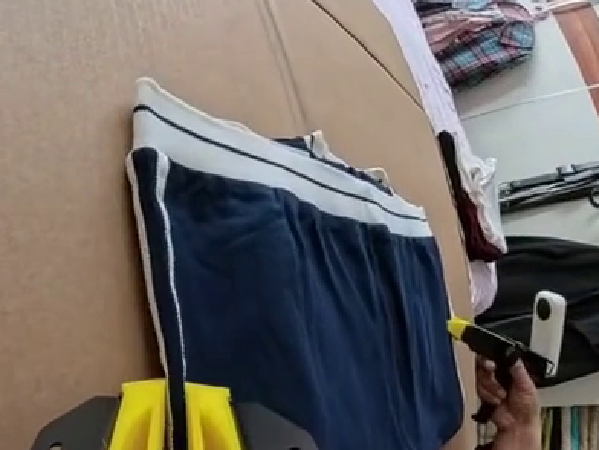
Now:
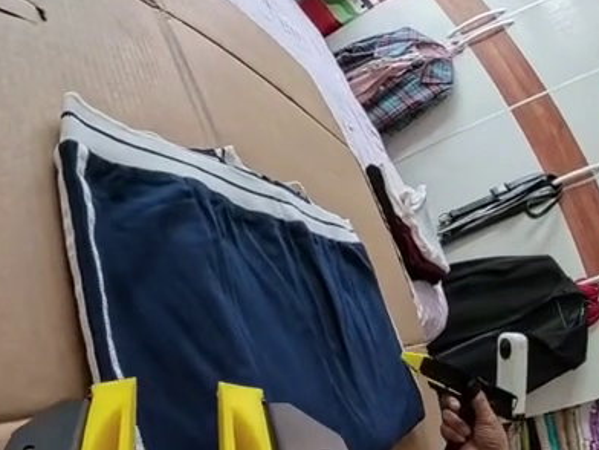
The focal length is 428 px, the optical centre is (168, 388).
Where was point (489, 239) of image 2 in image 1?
[548, 218]
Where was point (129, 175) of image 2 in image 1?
[213, 186]
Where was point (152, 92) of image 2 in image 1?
[237, 61]
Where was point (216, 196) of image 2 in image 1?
[304, 207]
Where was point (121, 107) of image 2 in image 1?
[202, 84]
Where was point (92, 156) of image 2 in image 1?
[173, 167]
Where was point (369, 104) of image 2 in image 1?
[442, 56]
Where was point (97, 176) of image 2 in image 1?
[177, 192]
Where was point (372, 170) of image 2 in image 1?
[444, 137]
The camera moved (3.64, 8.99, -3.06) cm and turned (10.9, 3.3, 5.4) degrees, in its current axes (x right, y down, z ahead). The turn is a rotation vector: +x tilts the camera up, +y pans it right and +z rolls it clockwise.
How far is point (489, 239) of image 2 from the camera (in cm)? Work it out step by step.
Match in image 1: (548, 218)
Lens distortion: too large to triangulate
Depth by eye ≈ 209.0 cm
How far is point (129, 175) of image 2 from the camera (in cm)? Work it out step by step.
Match in image 1: (213, 186)
Lens distortion: too large to triangulate
Depth by eye ≈ 31.6 cm
